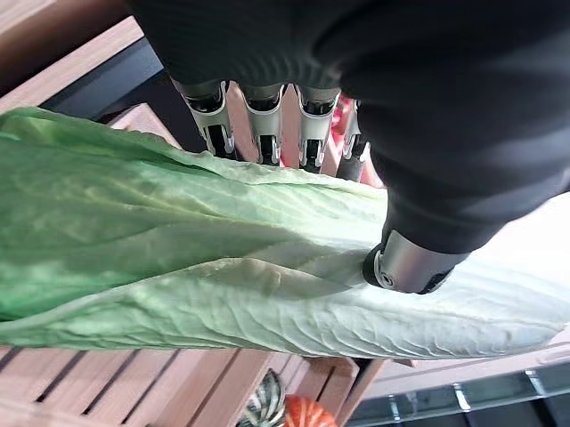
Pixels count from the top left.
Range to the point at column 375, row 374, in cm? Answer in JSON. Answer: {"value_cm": 89.4}
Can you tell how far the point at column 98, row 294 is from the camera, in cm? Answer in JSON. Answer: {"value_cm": 9.7}
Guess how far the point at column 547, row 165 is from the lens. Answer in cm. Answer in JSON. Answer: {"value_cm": 5.0}
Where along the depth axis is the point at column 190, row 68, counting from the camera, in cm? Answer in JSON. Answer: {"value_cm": 7.7}
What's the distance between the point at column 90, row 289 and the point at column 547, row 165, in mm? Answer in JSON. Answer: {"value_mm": 131}
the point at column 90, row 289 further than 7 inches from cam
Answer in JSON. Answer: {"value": false}
